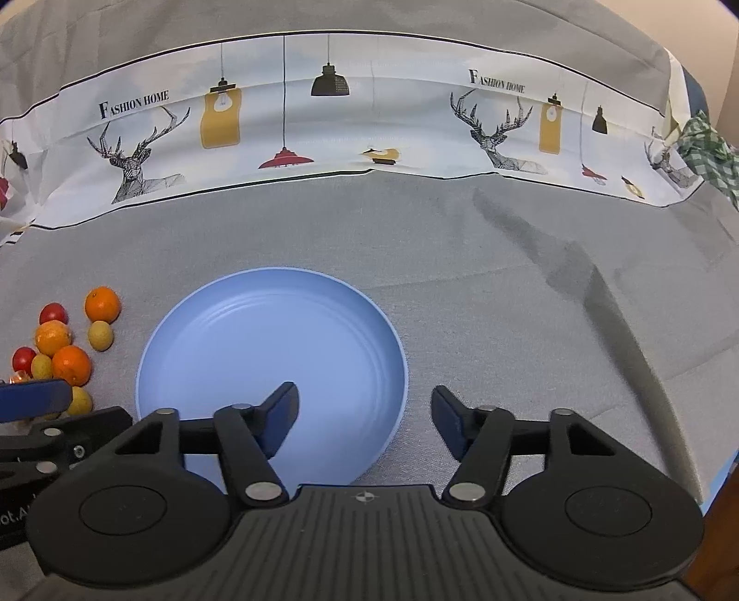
the spot at (473, 185) depth estimate (millimetres): 449
z offset the spot at (160, 92) from the spot at (336, 266) (millimetres): 53
excess range of the spot at (460, 120) relative to the spot at (446, 349) (millimetres): 245
the spot at (408, 431) depth from viewpoint (millimetres): 233
